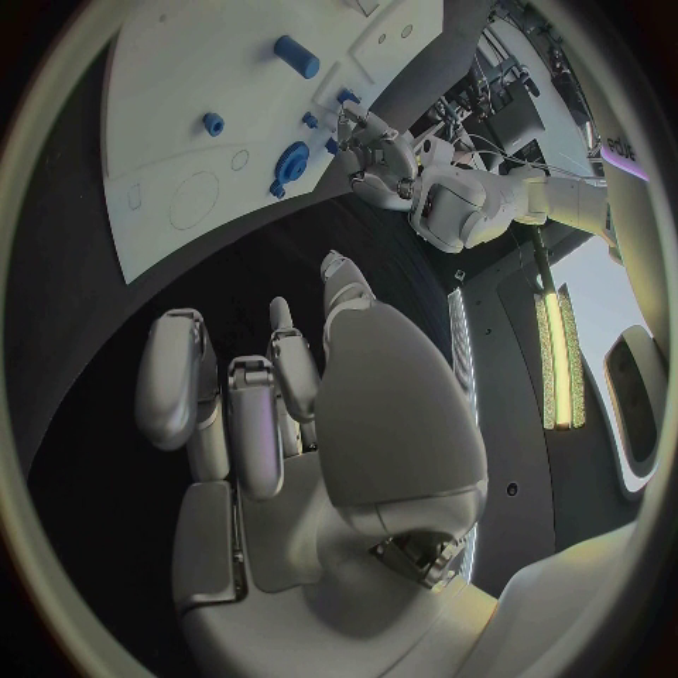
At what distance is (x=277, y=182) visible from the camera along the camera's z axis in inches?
10.11

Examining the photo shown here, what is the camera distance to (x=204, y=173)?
0.451ft

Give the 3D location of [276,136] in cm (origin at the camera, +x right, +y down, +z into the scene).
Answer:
(-7.2, -20.2, 17.9)

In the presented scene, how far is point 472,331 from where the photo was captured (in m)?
1.777

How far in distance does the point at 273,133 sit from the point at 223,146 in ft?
0.229

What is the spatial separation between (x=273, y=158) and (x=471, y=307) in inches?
99.32

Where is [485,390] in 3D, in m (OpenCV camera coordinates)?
(1.289, 0.357, 1.295)

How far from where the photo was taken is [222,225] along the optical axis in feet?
0.821

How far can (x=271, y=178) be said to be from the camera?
0.247 m

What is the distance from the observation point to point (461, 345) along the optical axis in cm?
180.2

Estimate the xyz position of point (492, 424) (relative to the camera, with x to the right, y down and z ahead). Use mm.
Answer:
(1199, 523, 1088)

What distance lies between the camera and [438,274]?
236.0cm

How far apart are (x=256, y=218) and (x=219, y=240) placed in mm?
84

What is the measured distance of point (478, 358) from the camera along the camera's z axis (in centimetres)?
153.3

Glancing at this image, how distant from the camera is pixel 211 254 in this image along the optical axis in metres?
0.271
